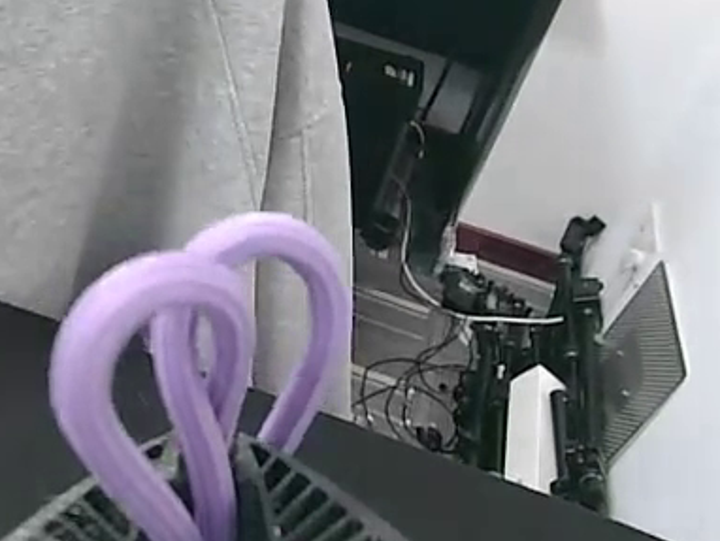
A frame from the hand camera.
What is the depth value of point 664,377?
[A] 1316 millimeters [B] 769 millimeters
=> [A] 1316 millimeters
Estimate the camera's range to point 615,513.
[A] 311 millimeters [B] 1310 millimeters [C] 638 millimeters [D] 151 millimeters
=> [B] 1310 millimeters
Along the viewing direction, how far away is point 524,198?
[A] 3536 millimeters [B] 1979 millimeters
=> [B] 1979 millimeters
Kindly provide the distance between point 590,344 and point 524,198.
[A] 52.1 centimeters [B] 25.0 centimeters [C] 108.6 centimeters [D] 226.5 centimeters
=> [A] 52.1 centimeters
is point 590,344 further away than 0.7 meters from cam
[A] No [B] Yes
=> [B] Yes
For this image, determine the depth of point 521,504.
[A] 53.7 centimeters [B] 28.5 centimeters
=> [A] 53.7 centimeters
